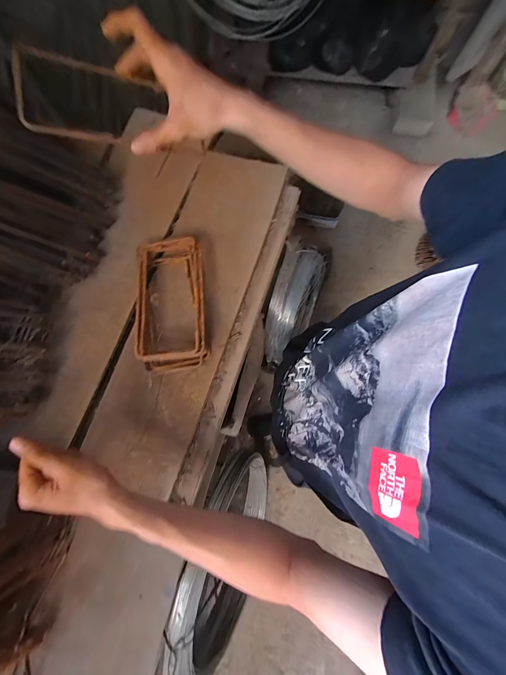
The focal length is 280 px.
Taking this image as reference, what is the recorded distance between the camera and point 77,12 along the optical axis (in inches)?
31.31

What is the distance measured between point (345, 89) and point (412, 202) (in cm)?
190.3

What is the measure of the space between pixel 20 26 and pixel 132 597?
4.024ft

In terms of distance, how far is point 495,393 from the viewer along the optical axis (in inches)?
6.54

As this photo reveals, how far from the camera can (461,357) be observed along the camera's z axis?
0.655 feet

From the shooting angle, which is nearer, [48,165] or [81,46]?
[48,165]

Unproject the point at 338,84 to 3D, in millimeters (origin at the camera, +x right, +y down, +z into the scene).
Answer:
(518, -1530, 1687)

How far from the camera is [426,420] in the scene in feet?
0.653

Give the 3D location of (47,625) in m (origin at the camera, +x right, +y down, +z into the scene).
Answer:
(-0.285, 0.400, 0.387)

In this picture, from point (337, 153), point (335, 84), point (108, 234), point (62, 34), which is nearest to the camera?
point (337, 153)

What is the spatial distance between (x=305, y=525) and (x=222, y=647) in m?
0.529

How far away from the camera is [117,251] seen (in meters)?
0.501

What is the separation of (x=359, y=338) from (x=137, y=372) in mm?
351

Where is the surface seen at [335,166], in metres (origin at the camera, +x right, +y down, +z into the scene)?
(0.108, -0.223, 0.363)

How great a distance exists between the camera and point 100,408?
0.459 metres

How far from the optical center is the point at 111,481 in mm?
321

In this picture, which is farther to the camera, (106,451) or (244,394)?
(244,394)

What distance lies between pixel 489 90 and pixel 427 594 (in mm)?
2532

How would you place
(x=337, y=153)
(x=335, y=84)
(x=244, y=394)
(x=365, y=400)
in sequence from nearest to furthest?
1. (x=365, y=400)
2. (x=337, y=153)
3. (x=244, y=394)
4. (x=335, y=84)

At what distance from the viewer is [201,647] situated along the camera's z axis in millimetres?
837

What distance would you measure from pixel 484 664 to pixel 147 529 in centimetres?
29.1

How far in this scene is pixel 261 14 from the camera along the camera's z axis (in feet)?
4.418
